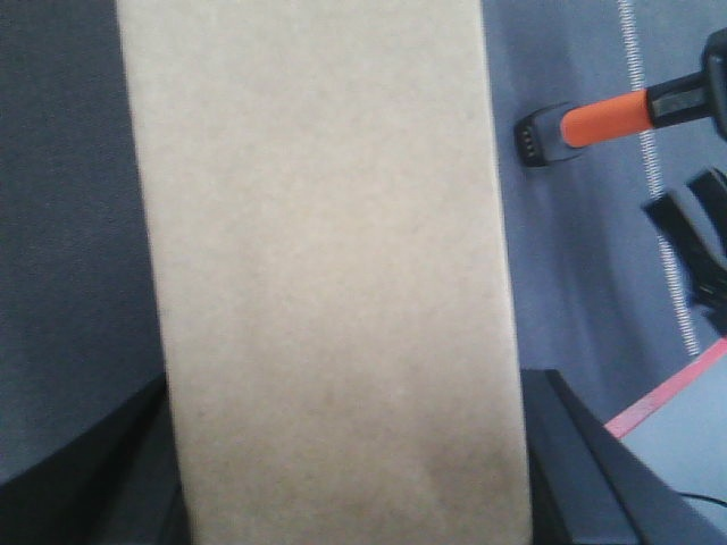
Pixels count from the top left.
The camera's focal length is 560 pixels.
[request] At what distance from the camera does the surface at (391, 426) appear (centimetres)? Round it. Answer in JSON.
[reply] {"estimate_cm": 8}
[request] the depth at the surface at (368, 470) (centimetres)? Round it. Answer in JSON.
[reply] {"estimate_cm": 8}
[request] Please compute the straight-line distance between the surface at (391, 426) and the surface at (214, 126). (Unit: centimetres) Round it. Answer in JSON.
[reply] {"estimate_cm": 5}
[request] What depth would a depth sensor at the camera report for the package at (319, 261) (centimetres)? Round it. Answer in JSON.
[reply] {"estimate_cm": 8}
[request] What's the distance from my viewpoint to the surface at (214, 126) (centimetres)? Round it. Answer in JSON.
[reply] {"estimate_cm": 8}
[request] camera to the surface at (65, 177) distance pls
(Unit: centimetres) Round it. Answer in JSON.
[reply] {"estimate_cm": 26}
